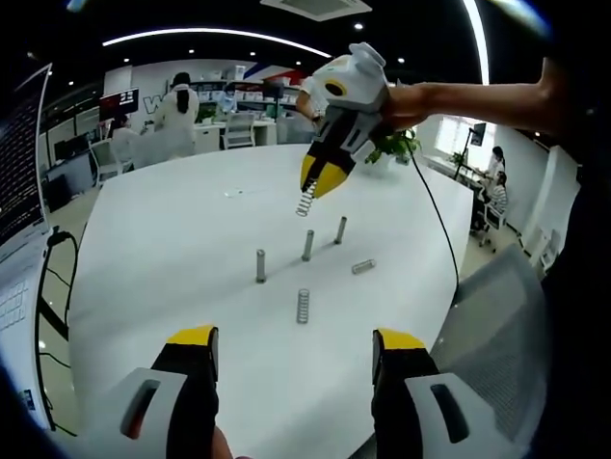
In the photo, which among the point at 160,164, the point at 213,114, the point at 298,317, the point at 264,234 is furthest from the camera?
the point at 213,114

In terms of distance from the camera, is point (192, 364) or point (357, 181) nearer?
point (192, 364)

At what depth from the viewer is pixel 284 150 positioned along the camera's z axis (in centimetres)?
111.9

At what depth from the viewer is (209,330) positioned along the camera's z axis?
9.2 cm

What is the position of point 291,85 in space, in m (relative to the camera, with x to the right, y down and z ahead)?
(-0.391, -4.398, 5.077)

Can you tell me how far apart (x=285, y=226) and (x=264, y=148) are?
875 millimetres

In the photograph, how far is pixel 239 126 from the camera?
2.696 meters

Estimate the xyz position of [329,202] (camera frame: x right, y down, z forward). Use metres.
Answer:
(0.067, -0.075, 0.571)

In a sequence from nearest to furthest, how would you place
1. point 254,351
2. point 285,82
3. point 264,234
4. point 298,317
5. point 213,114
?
point 254,351, point 298,317, point 264,234, point 213,114, point 285,82

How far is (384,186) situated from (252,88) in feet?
19.229

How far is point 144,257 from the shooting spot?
11.48 inches

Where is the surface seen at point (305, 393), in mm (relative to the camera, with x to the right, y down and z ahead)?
(1, 177, 168)

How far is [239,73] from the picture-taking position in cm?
428.6

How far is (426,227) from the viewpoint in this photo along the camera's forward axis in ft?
1.790

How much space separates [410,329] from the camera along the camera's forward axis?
9.90 inches

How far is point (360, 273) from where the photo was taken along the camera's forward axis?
13.62 inches

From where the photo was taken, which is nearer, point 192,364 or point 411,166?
point 192,364

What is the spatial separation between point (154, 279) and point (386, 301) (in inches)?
15.04

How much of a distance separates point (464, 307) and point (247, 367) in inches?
15.97

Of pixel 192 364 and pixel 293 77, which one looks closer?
pixel 192 364

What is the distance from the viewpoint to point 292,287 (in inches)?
11.82

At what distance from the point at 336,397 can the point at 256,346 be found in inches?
4.46

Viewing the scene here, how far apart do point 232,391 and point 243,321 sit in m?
0.096
